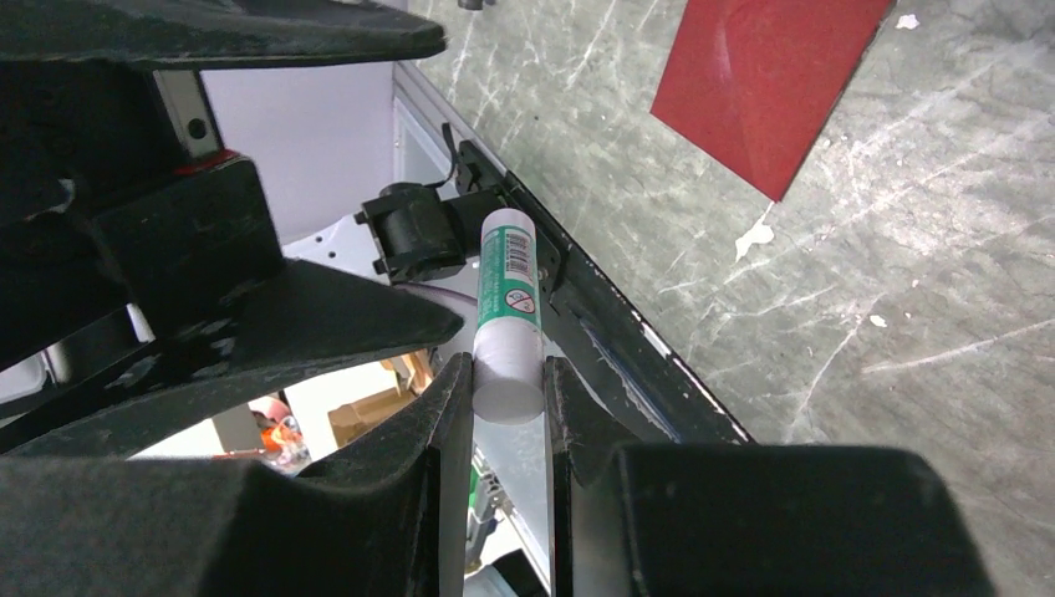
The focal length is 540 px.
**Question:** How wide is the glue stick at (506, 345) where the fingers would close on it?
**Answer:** 0.017 m

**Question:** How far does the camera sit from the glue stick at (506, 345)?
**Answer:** 0.141 m

